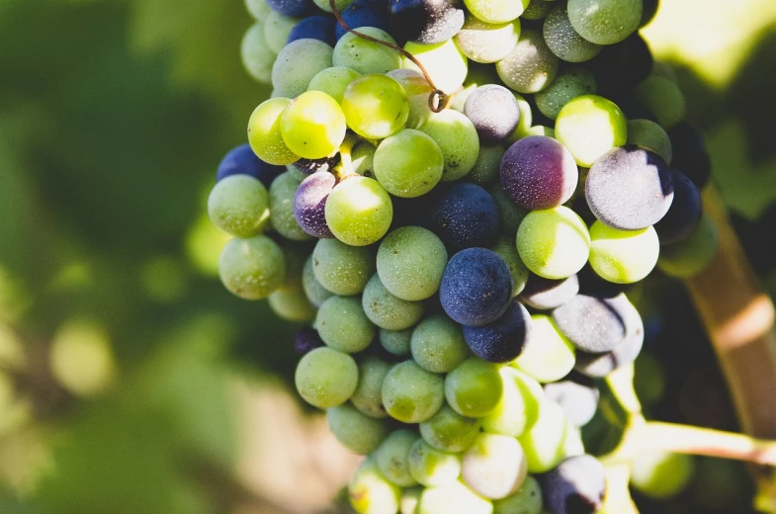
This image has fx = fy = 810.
What distance separates the green grape at pixel (411, 263) from the camera?
1. 10 centimeters
2. 14 centimeters
3. 7 centimeters
2.
what depth is the spot at pixel (712, 297) at
1. 19 centimeters
2. 9 centimeters
1.
How far away from the viewer does the dark blue grape at pixel (475, 287) sit?
1. 3 centimeters
2. 14 centimeters
3. 7 centimeters
2.
Quick one: depth of the unripe green grape at pixel (554, 242)?
1. 14 centimeters
2. 28 centimeters
1.
